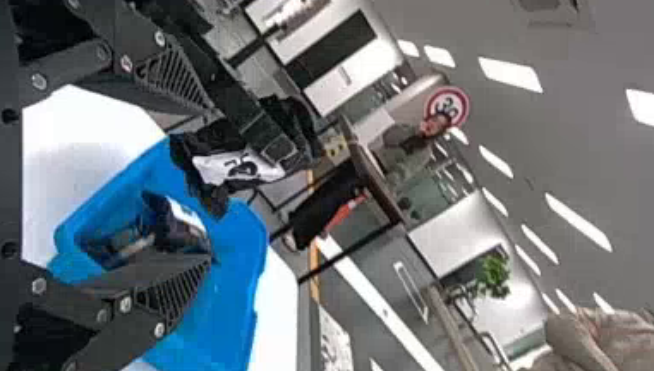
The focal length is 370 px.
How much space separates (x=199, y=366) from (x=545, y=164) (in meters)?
4.86

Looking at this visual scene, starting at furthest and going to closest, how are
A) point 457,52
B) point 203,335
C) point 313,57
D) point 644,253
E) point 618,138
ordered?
point 313,57 → point 457,52 → point 644,253 → point 618,138 → point 203,335

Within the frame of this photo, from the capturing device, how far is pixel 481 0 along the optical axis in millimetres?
3506

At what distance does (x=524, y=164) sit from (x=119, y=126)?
5.21m

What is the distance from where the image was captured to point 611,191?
3.50 m

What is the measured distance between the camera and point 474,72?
15.016 ft

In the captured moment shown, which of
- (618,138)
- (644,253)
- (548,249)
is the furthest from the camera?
(548,249)

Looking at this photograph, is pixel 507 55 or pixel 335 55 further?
pixel 335 55

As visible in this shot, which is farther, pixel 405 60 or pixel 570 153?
pixel 405 60

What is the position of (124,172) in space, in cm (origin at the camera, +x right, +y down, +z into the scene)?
(-22.9, -1.5, 42.2)

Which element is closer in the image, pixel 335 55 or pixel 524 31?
pixel 524 31

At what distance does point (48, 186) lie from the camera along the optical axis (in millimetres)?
415

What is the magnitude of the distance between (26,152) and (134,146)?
191 mm

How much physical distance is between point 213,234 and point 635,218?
4184 millimetres

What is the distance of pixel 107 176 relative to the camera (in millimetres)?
506

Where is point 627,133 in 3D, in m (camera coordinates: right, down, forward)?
(2.355, -0.411, 2.853)

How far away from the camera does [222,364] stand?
38.2cm

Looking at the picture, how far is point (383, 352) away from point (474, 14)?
3.50m

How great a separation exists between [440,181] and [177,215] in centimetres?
699.7

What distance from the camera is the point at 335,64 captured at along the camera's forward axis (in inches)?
262.73

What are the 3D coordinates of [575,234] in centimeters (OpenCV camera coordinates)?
(323.3, 63.6, 475.7)

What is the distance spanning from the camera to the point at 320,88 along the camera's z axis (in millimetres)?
6799

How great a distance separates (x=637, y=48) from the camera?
231.3 cm
